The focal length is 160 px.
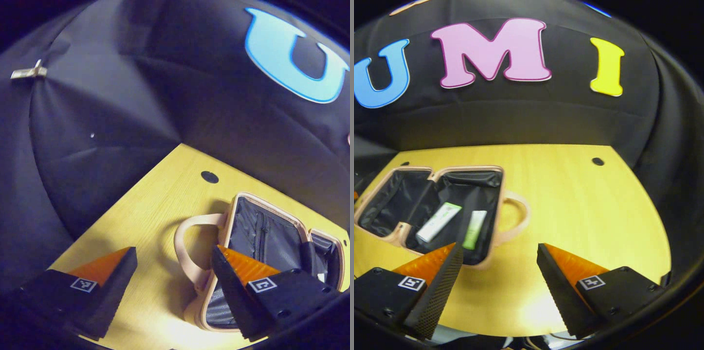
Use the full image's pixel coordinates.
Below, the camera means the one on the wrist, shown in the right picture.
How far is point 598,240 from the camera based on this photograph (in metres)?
0.339

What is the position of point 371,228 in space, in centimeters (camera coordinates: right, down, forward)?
(-40.8, 16.5, 22.9)

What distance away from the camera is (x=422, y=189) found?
1.166 ft

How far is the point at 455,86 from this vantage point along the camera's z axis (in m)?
0.391

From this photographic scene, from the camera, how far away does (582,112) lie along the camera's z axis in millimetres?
551

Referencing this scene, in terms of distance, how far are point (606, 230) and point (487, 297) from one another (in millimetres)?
339

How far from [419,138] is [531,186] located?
0.528m

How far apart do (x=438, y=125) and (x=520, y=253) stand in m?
0.576

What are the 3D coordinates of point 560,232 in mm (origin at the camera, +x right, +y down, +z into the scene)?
(84, 160, 360)

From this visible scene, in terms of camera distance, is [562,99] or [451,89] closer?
[451,89]

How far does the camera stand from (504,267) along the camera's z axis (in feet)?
0.907

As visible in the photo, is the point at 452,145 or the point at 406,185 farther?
the point at 452,145

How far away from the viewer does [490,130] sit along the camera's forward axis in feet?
1.897

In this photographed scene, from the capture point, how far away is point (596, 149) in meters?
0.701

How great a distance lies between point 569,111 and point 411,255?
727mm

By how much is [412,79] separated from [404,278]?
1.965ft

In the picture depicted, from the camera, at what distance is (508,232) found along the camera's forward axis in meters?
0.303

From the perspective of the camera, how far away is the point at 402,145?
0.529 meters

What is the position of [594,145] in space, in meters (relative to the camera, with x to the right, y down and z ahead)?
(0.338, -0.165, 0.728)

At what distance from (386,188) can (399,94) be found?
1.281 feet

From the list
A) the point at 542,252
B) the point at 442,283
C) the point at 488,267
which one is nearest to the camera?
the point at 442,283

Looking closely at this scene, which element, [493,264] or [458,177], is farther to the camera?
[458,177]

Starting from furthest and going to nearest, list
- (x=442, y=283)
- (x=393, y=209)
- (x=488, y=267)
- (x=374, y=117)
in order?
1. (x=374, y=117)
2. (x=393, y=209)
3. (x=488, y=267)
4. (x=442, y=283)
